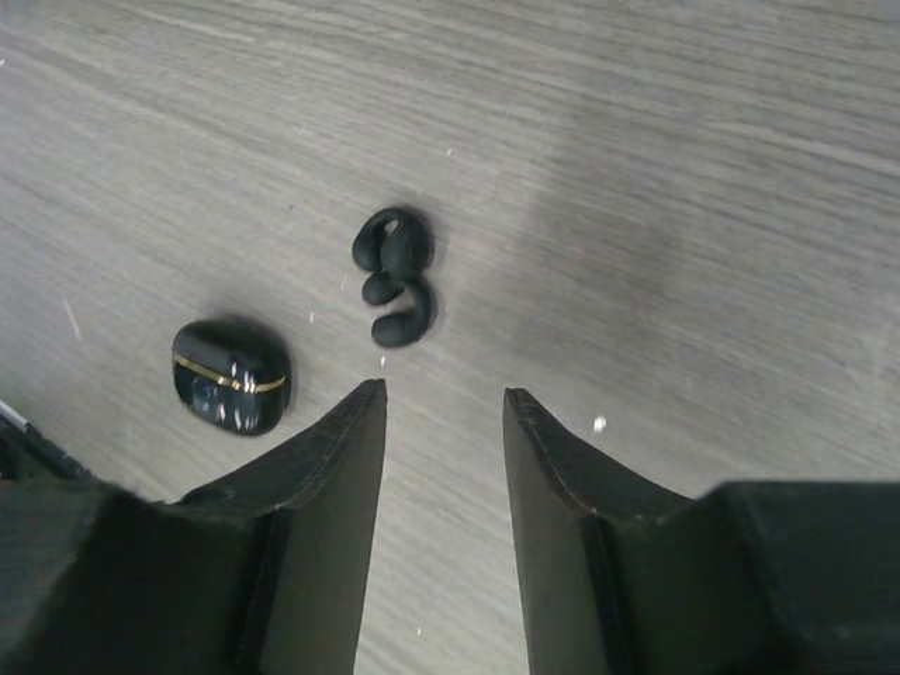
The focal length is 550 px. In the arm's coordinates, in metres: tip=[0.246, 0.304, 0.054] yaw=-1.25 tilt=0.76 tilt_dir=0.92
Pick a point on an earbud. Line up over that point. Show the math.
Earbud: at (398, 329)
Where the gripper would land: (497, 365)
Offset right in the image: about -0.030 m
Offset up in the image: about 0.011 m
Image right, in the arm's axes = (cos(yaw), sin(yaw)) = (cos(-1.25), sin(-1.25)) = (0.315, -0.949)
Image up, in the arm's axes = (-sin(yaw), cos(yaw)) = (0.949, 0.315)
Move = offset right * image right + offset up * image up = -0.030 * (0.315, -0.949) + 0.011 * (0.949, 0.315) = (0.001, 0.032) m
Goal = tip + move = (0.246, 0.304) + (0.001, 0.032) = (0.247, 0.336) m
Length of the move = sqrt(0.001^2 + 0.032^2) = 0.032 m
Lined up already (within 0.02 m)? 0.032 >= 0.02, so no
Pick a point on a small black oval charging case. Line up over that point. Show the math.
Small black oval charging case: at (229, 364)
Where the gripper would land: (497, 365)
Offset right in the image: about -0.101 m
Offset up in the image: about -0.011 m
Image right, in the arm's axes = (cos(yaw), sin(yaw)) = (cos(-1.25), sin(-1.25)) = (0.315, -0.949)
Image up, in the arm's axes = (-sin(yaw), cos(yaw)) = (0.949, 0.315)
Move = offset right * image right + offset up * image up = -0.101 * (0.315, -0.949) + (-0.011) * (0.949, 0.315) = (-0.042, 0.092) m
Goal = tip + move = (0.246, 0.304) + (-0.042, 0.092) = (0.204, 0.396) m
Length of the move = sqrt((-0.042)^2 + 0.092^2) = 0.101 m
Lined up already (within 0.02 m)? 0.101 >= 0.02, so no
